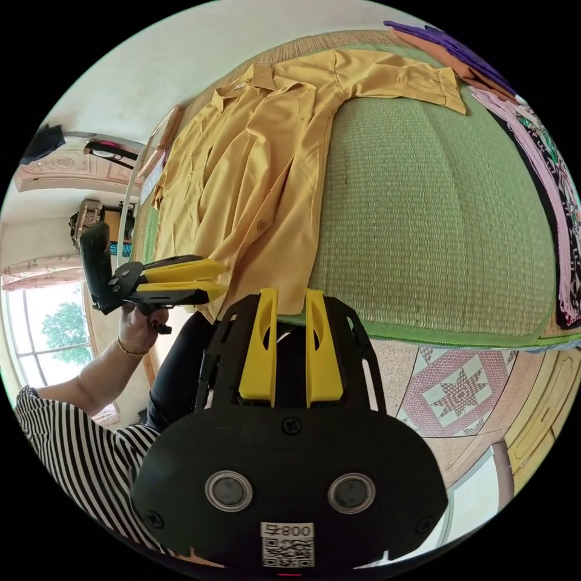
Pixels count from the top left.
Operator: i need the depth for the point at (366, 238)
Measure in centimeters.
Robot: roughly 21 centimeters
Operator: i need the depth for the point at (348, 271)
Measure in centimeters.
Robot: roughly 22 centimeters
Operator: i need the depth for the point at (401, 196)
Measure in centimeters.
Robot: roughly 18 centimeters
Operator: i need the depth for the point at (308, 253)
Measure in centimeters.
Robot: roughly 24 centimeters
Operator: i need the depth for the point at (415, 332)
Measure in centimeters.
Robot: roughly 18 centimeters
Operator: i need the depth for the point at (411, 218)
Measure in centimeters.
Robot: roughly 18 centimeters
